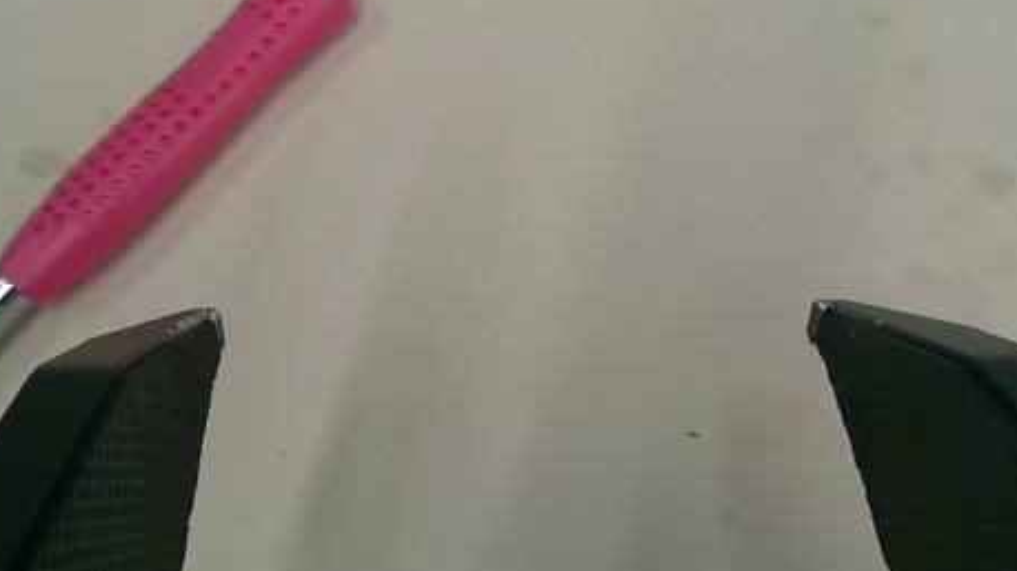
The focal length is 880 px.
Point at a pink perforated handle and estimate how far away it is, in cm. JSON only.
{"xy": [298, 5], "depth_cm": 20.1}
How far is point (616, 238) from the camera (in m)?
0.171
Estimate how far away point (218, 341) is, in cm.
10.1
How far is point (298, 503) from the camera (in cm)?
15.8
